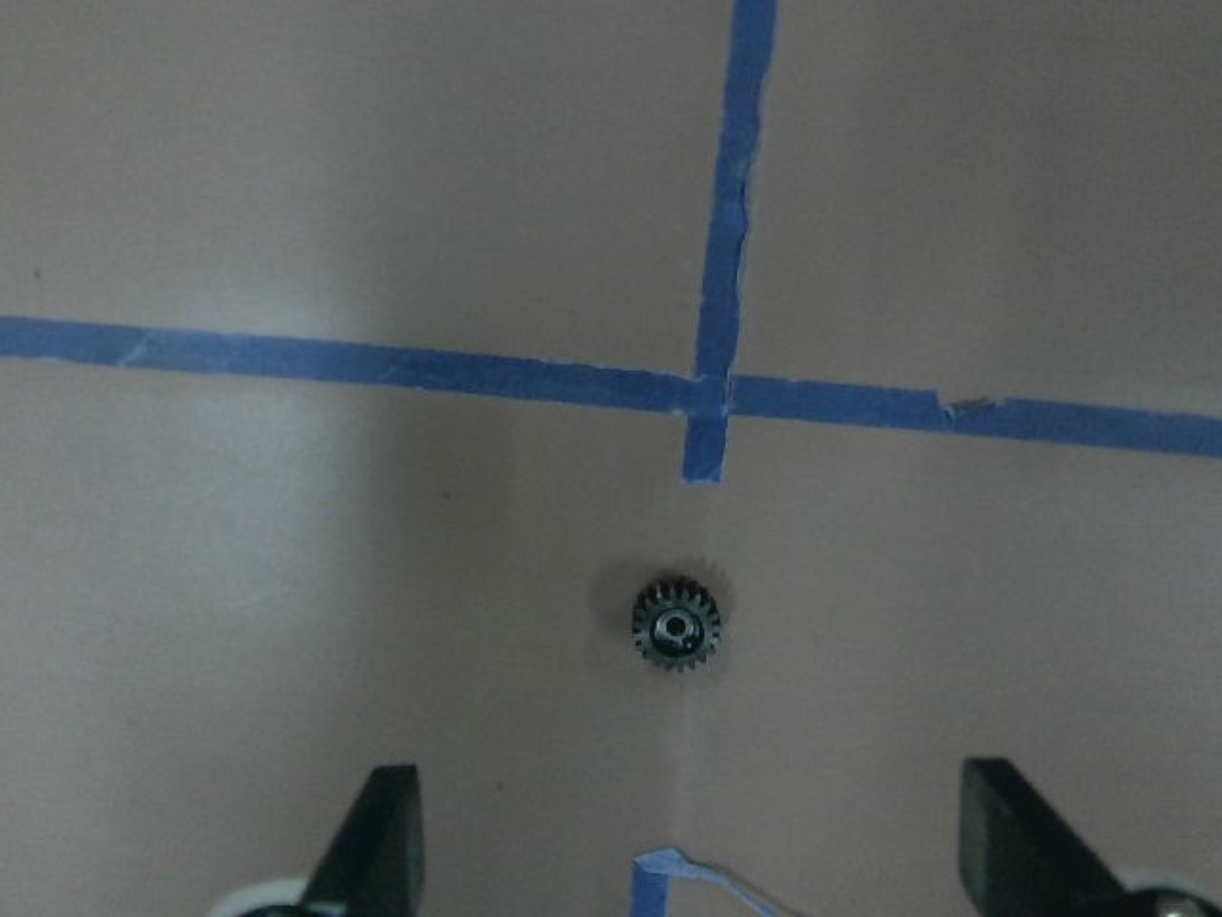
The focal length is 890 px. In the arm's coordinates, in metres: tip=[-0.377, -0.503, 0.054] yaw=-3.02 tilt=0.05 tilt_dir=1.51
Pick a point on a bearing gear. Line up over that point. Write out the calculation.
Bearing gear: pixel (676, 621)
Where the gripper would land: (669, 653)
Gap right in the image ~ 0.002 m
Gap up in the image ~ 0.007 m
Image right, in the arm's axes = (cos(yaw), sin(yaw)) = (cos(-3.02), sin(-3.02)) = (-0.993, -0.121)
Image up, in the arm's axes = (-sin(yaw), cos(yaw)) = (0.121, -0.993)
Move = gap right * image right + gap up * image up = 0.002 * (-0.993, -0.121) + 0.007 * (0.121, -0.993) = (-0.001, -0.007) m
New position = tip + move = (-0.377, -0.503) + (-0.001, -0.007) = (-0.378, -0.510) m
Length of the move = sqrt((-0.001)**2 + (-0.007)**2) = 0.007 m
Already lined up (within 0.02 m)? 0.007 < 0.02, so yes
